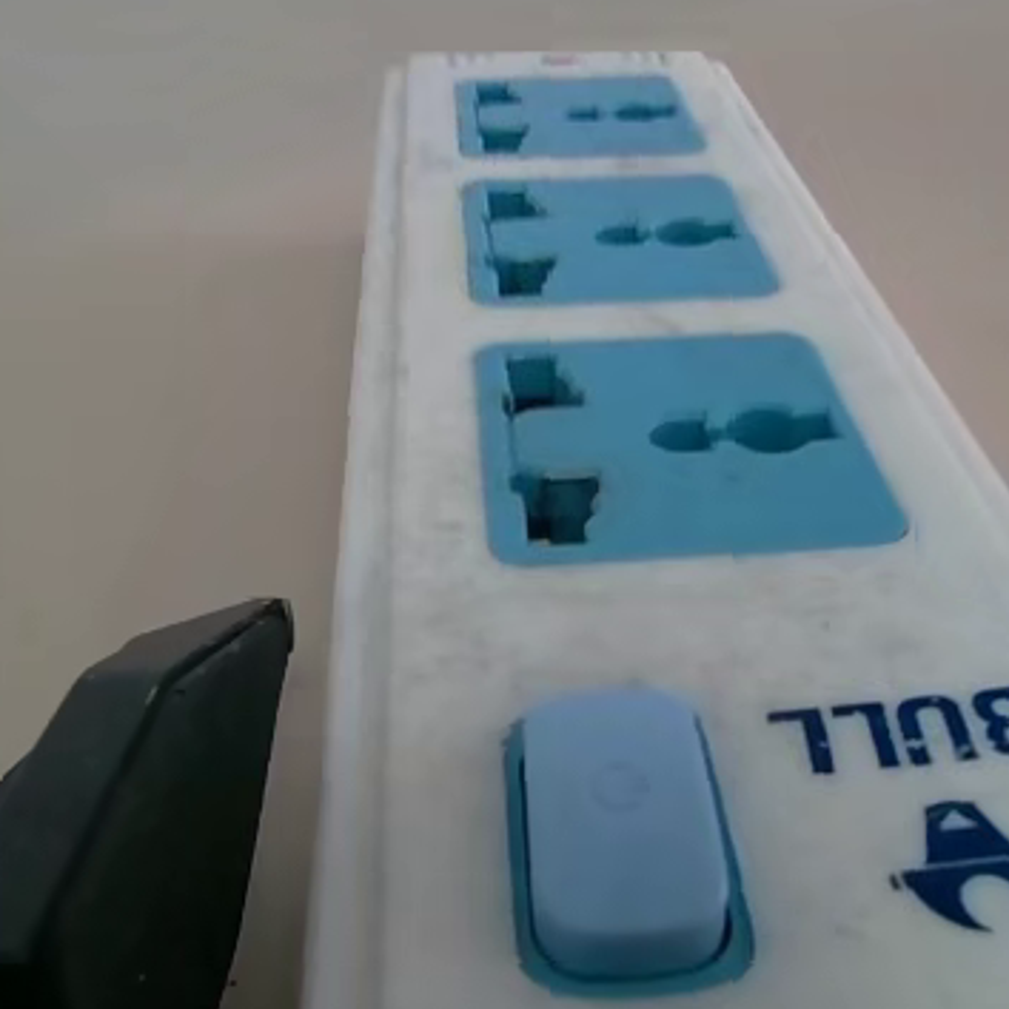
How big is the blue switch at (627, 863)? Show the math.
Actual span ≈ 1.8 cm
Endpoints: (611, 688), (638, 980)
Apparent span = √((638 − 611)² + (980 − 688)²) = 293 px
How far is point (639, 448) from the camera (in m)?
0.10
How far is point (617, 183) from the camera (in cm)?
13.8
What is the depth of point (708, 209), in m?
0.13
